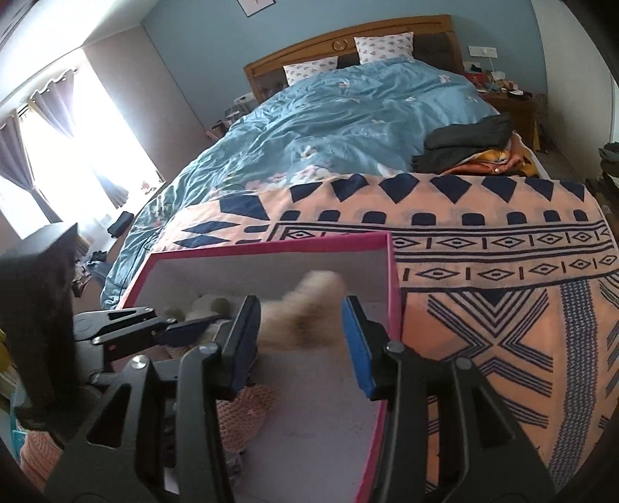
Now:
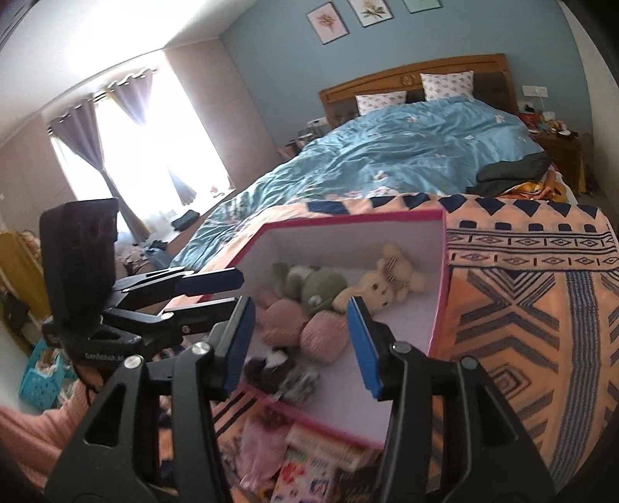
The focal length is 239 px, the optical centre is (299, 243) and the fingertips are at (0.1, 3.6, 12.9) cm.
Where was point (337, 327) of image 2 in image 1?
[249, 404]
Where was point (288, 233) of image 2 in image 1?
[184, 263]
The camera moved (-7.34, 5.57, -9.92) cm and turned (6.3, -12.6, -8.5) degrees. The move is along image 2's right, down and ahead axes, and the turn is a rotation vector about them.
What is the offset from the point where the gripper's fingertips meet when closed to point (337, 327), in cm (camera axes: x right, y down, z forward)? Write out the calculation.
Same point in image 1: (249, 404)
Lens distortion: too large to triangulate
Depth by eye ≈ 24.1 cm
Right of the camera ≈ 4.0 cm
Down from the camera ≈ 9.0 cm
Offset = (right, down, depth) - fingertips = (4.0, 9.0, 24.1) - (0.1, 3.6, 12.9) = (3.9, 5.4, 11.2) cm
Between the fingers? no
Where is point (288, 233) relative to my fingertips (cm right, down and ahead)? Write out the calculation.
Same point in image 1: (184, 263)
Lens distortion: too large to triangulate
Depth by eye ≈ 39.1 cm
Right of the camera = (x - centre x) · depth / focal length = (288 - 299) · 39.1 / 239 = -1.8 cm
Down from the camera = (y - centre y) · depth / focal length = (233 - 243) · 39.1 / 239 = -1.6 cm
Offset = (right, down, depth) - fingertips = (-1.8, -1.6, 39.1) - (0.1, 3.6, 12.9) = (-1.9, -5.2, 26.2) cm
Between the fingers? no
